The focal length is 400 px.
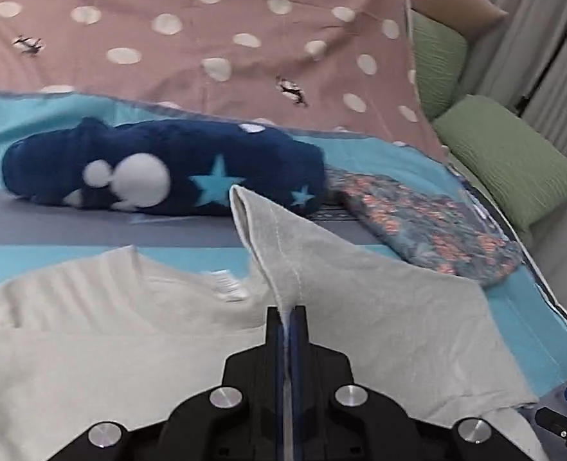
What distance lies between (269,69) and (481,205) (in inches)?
23.64

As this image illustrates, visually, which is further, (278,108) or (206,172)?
(278,108)

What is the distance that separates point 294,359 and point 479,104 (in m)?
1.48

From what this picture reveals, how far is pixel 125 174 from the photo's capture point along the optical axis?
0.37 m

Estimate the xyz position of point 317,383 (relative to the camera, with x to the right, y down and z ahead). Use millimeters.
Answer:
(8, 35, 87)

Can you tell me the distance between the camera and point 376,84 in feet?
3.61

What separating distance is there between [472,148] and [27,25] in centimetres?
130.7

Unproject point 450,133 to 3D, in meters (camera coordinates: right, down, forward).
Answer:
(0.587, -0.338, 1.274)

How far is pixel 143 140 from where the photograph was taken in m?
0.38

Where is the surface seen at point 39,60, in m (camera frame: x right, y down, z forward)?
(-0.453, -0.311, 0.582)

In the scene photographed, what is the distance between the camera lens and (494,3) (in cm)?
131.4

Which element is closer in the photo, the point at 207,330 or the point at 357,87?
the point at 207,330

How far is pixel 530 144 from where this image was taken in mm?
1078

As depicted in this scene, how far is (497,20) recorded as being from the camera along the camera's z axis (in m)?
1.27

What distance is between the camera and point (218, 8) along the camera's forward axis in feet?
2.99

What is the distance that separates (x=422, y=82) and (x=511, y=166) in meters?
0.47

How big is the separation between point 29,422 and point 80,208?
0.26 m

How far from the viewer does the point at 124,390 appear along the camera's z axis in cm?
22.3

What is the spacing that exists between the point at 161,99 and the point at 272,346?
2.171ft

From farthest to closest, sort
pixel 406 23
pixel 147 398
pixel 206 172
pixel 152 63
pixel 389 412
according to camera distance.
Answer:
pixel 406 23
pixel 152 63
pixel 206 172
pixel 147 398
pixel 389 412

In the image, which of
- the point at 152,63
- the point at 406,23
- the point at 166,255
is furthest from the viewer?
the point at 406,23

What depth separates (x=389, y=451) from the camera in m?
0.06

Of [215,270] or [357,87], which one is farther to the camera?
[357,87]
